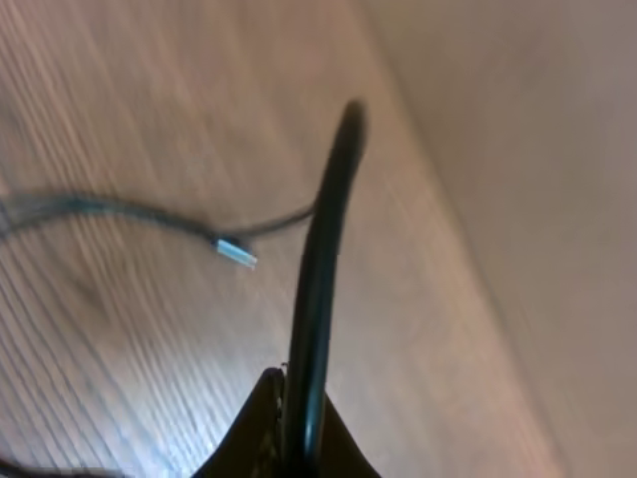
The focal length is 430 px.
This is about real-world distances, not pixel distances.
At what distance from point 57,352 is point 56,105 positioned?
5.50 inches

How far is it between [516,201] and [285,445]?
28.2 cm

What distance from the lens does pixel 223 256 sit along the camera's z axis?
10.60 inches

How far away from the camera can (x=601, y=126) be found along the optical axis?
243 mm

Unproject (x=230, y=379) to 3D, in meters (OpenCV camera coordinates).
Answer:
(-0.054, 0.085, 0.259)

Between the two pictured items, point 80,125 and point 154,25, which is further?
point 154,25

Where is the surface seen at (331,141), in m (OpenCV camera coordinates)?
(0.009, -0.071, 0.317)

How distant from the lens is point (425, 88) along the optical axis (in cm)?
32.8

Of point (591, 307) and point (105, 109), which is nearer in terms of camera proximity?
point (105, 109)

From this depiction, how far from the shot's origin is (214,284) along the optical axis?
0.264 meters

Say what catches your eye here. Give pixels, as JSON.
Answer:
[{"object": "black cable", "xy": [319, 266]}]

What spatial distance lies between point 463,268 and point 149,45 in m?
0.281

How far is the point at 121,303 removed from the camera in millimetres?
239

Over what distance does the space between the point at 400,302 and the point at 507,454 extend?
0.150 metres

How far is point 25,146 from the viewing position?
9.06 inches

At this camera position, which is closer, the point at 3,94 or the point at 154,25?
the point at 3,94

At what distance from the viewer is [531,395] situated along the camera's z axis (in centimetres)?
35.5

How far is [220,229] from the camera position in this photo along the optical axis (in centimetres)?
27.1
